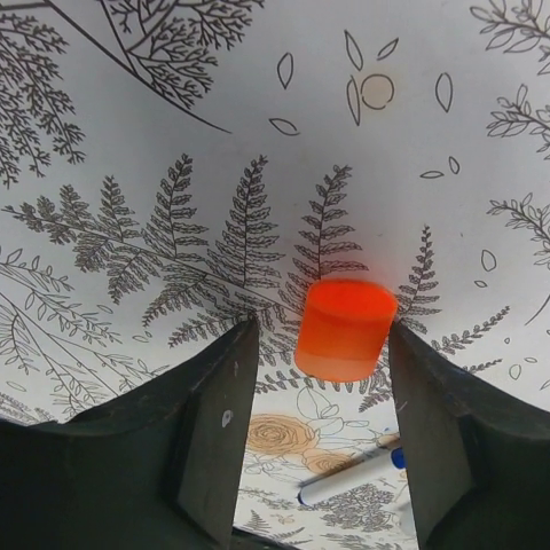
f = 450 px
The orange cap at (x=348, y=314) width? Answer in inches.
My estimate is 1.0 inches.
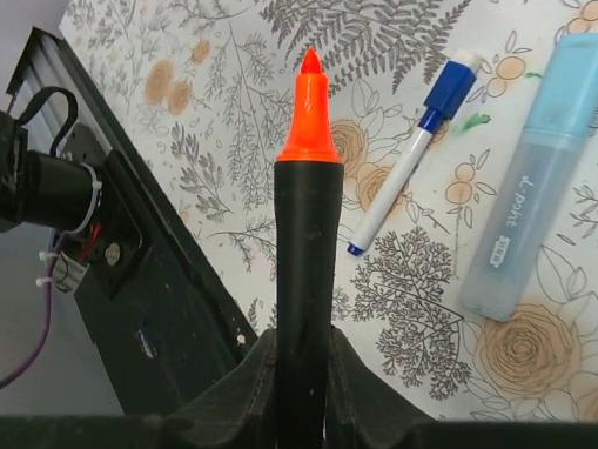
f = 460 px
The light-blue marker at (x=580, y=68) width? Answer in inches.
My estimate is 0.9 inches.
